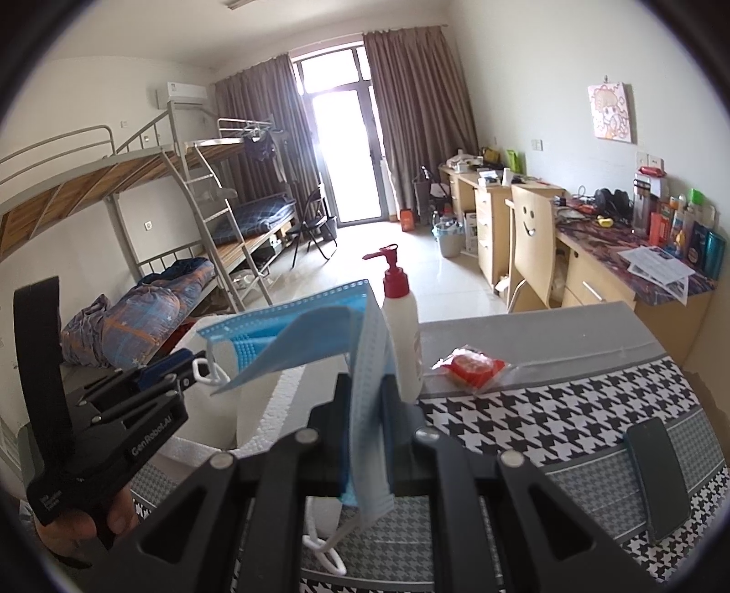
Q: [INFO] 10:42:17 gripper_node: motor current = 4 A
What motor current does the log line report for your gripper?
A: The log line reports a motor current of 4 A.
Q: For this image, is the pump bottle near [401, 328] less than 700 millimeters away from the camera? Yes or no?
A: Yes
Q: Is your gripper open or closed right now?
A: Closed on a face mask.
Q: Which is nearer to us in this shot, the surface at [557, 404] or the blue face mask near [319, 328]?
A: The blue face mask near [319, 328]
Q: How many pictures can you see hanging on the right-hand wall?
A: There is one picture hanging on the right-hand wall.
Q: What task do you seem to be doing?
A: I seem to be picking up or moving a disposable face mask over the table.
